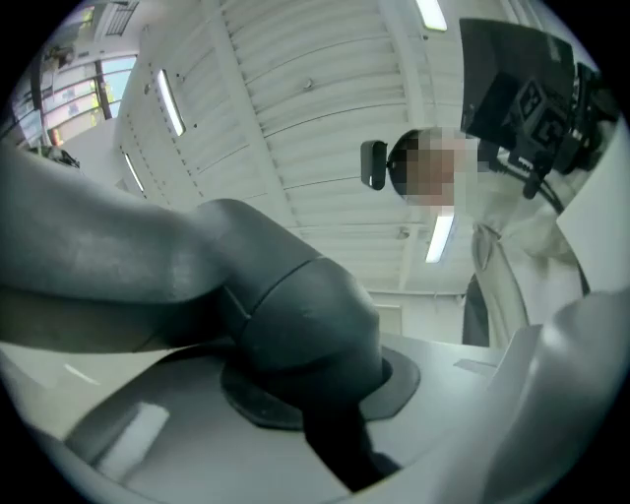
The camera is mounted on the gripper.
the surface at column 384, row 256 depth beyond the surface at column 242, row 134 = 2 feet
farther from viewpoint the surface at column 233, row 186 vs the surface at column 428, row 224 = the surface at column 233, row 186
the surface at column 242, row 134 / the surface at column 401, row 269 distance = 10 feet
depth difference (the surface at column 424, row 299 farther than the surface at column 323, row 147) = 3 feet
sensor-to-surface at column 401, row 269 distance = 7 feet
